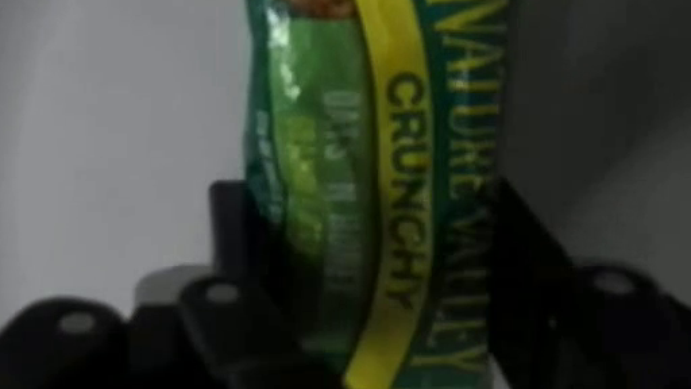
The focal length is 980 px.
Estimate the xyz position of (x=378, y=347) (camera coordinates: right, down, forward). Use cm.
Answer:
(0.5, 2.4, 15.7)

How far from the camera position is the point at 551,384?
139 millimetres

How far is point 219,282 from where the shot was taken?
131mm

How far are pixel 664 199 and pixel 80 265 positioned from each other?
0.123m

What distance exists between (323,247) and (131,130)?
6.5 cm

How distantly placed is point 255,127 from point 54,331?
49 mm

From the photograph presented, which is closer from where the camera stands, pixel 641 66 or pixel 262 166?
pixel 262 166

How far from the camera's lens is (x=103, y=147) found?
19.9cm

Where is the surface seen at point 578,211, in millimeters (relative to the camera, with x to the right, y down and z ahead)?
(47, 3, 216)

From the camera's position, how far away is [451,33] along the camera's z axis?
0.142 meters

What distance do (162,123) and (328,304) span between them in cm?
6.4

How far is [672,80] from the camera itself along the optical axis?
207mm

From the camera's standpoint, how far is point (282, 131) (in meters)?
0.147

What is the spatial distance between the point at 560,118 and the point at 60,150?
0.335 ft

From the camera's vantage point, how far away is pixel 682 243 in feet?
0.724

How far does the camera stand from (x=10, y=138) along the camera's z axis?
0.195 metres

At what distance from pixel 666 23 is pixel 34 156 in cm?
12.8

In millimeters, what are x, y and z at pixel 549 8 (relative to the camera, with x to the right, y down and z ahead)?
(39, -36, 199)

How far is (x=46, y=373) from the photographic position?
10.7cm
